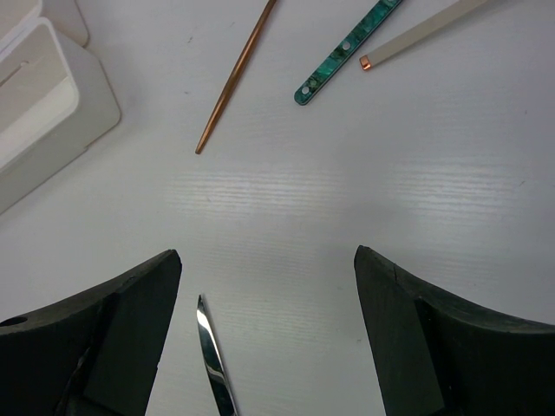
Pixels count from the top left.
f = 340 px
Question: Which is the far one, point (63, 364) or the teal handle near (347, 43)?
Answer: The teal handle near (347, 43).

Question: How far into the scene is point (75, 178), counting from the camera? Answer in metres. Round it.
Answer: 0.37 meters.

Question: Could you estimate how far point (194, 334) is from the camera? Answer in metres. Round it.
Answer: 0.32 meters.

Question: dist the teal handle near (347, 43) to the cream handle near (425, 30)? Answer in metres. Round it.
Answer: 0.06 meters.

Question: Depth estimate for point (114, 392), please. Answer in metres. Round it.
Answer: 0.09 meters.

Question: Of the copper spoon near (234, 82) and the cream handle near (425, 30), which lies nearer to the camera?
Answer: The cream handle.

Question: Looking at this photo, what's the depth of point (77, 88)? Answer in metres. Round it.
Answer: 0.28 meters.

